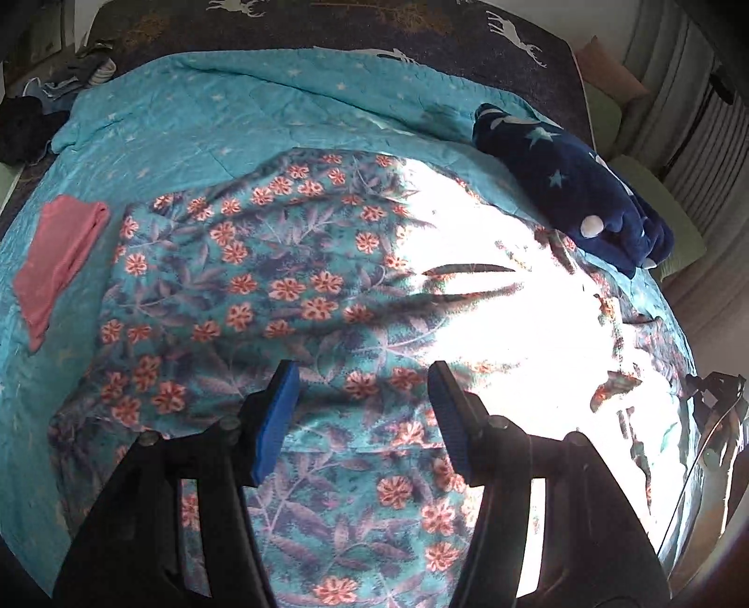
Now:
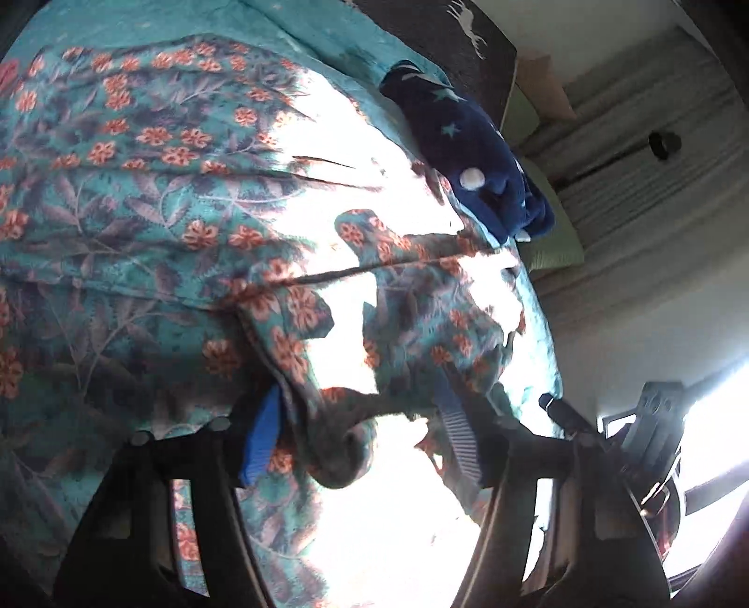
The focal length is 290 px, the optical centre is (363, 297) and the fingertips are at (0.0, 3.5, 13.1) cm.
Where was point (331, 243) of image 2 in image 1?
[481, 362]
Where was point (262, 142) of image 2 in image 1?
[392, 267]
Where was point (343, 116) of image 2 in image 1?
[457, 204]
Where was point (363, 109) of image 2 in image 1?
[471, 186]
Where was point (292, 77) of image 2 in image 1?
[393, 175]
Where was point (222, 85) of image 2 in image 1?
[333, 214]
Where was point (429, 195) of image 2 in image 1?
[558, 265]
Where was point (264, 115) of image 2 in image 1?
[385, 235]
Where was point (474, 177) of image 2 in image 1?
[593, 225]
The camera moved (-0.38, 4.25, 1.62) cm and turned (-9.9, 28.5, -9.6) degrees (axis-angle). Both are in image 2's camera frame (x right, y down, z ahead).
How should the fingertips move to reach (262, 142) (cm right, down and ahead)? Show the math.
Match in image 1: (392, 267)
Lens distortion: too large to triangulate
Depth ≈ 16.0 cm
Right of the camera ≈ -6.5 cm
Down from the camera ≈ -10.0 cm
From the fingertips = (right, down, depth) − fingertips = (-6.5, -10.0, 16.0) − (0.0, 3.5, 13.1) = (-6.5, -13.5, 2.9) cm
Between the fingers? no
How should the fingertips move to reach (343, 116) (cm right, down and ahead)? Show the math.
Match in image 1: (457, 204)
Lens distortion: too large to triangulate
Depth ≈ 22.5 cm
Right of the camera ≈ -1.8 cm
Down from the camera ≈ -16.3 cm
From the fingertips = (right, down, depth) − fingertips = (-1.8, -16.3, 22.5) − (0.0, 3.5, 13.1) = (-1.8, -19.8, 9.4) cm
Between the fingers? no
